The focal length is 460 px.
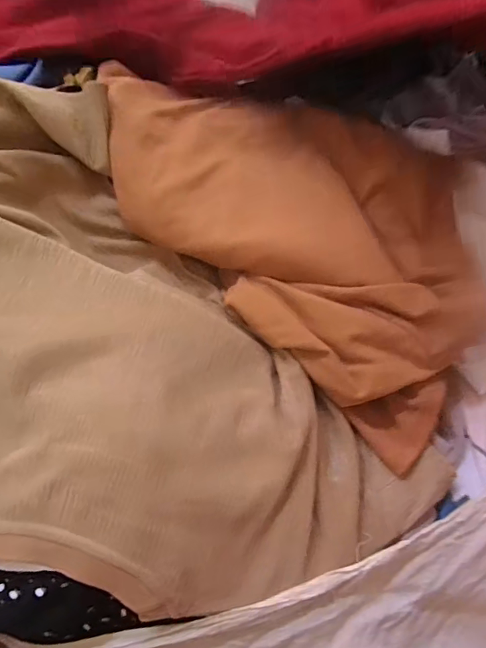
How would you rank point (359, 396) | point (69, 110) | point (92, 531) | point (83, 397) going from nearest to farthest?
1. point (92, 531)
2. point (83, 397)
3. point (359, 396)
4. point (69, 110)

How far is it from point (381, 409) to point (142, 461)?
212 mm

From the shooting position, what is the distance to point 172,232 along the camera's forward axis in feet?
1.50

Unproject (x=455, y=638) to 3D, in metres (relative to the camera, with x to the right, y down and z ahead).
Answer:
(0.187, 0.277, 0.361)

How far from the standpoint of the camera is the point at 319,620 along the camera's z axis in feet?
1.11

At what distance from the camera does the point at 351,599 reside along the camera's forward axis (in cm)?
34.3

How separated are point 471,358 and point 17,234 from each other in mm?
425

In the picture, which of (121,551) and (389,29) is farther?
(389,29)

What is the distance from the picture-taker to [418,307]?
0.39 meters

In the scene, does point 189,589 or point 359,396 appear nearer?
point 189,589

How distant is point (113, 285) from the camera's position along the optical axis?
0.41m

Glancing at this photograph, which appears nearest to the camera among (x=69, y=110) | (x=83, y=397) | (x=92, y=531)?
(x=92, y=531)

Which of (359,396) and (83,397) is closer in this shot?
(83,397)

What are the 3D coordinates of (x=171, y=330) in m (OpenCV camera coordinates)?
(-0.059, 0.008, 0.392)

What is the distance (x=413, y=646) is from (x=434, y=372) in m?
0.24

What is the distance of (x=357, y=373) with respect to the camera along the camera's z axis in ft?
1.26

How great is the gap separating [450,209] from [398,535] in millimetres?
332

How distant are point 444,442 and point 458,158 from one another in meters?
0.31

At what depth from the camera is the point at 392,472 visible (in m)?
0.39

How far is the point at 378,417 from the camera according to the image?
15.69 inches

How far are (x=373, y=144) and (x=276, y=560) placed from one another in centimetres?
43.0

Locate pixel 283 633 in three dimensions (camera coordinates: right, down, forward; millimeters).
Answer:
(32, 248, 336)

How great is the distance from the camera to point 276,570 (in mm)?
341
